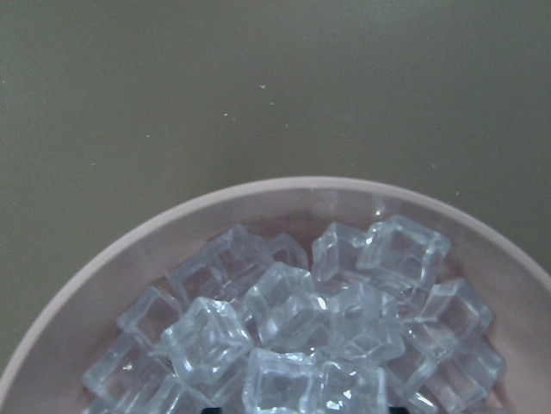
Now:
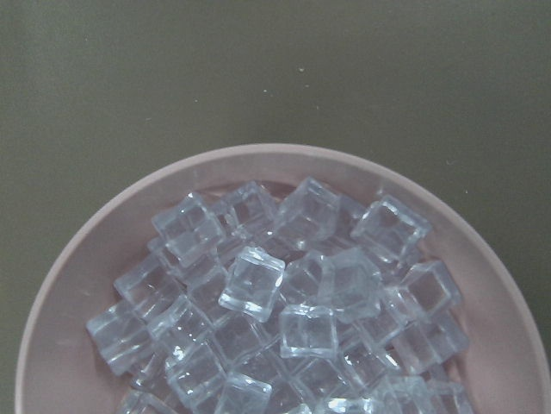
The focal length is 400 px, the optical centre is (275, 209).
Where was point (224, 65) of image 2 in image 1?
[174, 92]
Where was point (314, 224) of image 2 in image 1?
[317, 264]
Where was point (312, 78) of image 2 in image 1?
[275, 94]
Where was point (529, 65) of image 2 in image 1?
[497, 54]
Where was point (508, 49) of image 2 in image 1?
[474, 40]
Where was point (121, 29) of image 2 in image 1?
[46, 65]
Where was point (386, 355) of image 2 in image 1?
[418, 396]
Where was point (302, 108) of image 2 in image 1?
[270, 128]
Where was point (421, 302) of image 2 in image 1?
[451, 329]
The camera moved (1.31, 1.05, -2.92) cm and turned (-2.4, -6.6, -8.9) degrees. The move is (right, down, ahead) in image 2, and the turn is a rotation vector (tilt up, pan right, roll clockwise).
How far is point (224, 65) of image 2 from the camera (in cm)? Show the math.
Match in image 1: (174, 92)
Lens distortion: small
Without the rotation = (174, 92) rotated by (2.4, 6.6, 8.9) degrees = (241, 65)
Disparity in x = 241 - 224 = 17 px
Pixels from centre = 241 - 275 = -34 px
Depth = (focal length * move right - pixels from centre * move ahead) / disparity = (400 * 1.31 - (-34) * (-2.92)) / 17 = (524 - 99.28) / 17 = 424.72 / 17 = 25.0 cm
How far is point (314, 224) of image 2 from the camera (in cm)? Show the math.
Match in image 1: (317, 264)
Lens distortion: small
Without the rotation = (317, 264) rotated by (2.4, 6.6, 8.9) degrees = (356, 257)
Disparity in x = 356 - 314 = 42 px
Pixels from centre = 356 - 275 = 81 px
Depth = (focal length * move right - pixels from centre * move ahead) / disparity = (400 * 1.31 - 81 * (-2.92)) / 42 = (524 - (-236.52)) / 42 = 760.52 / 42 = 18.1 cm
